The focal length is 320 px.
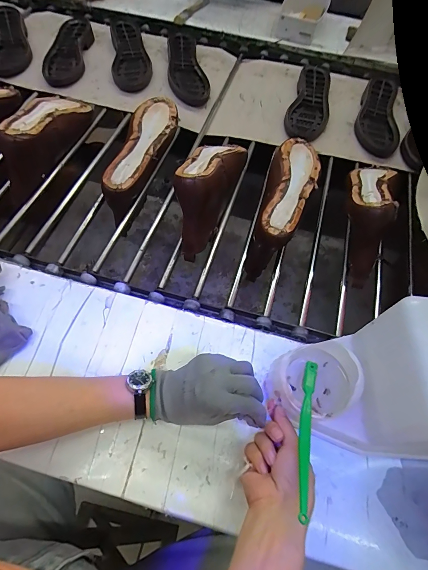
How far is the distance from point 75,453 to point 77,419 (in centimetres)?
6.1

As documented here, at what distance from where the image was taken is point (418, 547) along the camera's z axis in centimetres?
34.0

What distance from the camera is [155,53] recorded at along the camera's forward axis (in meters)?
0.853

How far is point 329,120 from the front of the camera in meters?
0.752

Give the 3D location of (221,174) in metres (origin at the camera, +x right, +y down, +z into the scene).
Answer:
(0.013, -0.190, 0.548)

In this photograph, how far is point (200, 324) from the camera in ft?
1.470

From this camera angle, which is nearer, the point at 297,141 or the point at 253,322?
the point at 253,322

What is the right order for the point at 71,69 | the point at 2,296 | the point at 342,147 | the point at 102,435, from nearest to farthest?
the point at 102,435
the point at 2,296
the point at 342,147
the point at 71,69

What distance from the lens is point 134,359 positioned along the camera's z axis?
41.4 cm

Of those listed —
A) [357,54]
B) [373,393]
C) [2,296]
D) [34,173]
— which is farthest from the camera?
[357,54]

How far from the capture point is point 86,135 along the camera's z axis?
67.6cm

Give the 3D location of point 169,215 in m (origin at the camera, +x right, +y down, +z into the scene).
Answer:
(-0.109, -0.171, 0.783)

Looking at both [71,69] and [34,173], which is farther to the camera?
[71,69]

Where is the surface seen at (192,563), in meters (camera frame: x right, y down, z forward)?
(-0.027, 0.357, 0.406)

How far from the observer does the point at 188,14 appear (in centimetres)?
94.0

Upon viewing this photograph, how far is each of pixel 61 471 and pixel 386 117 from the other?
937 millimetres

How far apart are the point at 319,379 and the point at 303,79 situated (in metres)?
0.775

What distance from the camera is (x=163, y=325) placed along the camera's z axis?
0.441 meters

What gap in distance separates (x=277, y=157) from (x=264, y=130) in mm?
167

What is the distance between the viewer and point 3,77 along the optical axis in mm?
746

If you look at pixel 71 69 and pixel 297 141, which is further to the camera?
pixel 71 69

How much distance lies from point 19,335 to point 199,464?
27.5 cm

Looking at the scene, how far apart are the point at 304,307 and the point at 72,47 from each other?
0.880 meters
